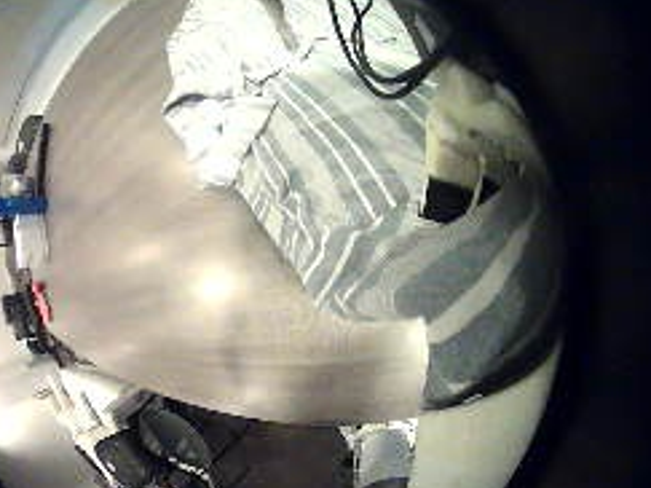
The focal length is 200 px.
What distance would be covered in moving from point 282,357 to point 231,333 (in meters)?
0.072

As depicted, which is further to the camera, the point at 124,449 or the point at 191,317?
the point at 124,449

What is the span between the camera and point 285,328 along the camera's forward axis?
8.70 inches

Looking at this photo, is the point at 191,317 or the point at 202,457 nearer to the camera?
the point at 191,317

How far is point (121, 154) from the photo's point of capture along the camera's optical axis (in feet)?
0.712

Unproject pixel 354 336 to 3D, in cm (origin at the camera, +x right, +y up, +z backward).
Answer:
(3.8, -9.6, -22.1)

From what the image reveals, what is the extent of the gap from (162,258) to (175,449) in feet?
4.720

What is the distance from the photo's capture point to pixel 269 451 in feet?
3.356

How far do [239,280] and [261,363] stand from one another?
11.3cm

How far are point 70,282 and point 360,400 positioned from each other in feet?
2.318

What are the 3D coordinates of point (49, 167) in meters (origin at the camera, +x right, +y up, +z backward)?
(-0.811, 0.351, -0.215)

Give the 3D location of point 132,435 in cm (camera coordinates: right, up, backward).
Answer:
(-91.0, -111.8, -42.5)

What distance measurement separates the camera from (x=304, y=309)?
0.723 feet

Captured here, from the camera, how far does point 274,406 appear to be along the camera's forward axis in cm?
22.2

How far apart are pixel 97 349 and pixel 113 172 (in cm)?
46.1

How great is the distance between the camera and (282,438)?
3.353 ft

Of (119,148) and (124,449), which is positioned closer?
(119,148)

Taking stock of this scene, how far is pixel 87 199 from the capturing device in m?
0.217

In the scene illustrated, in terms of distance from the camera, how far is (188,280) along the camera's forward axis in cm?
21.9

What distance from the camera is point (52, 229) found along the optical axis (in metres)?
0.217

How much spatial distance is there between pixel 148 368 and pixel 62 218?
49.8cm
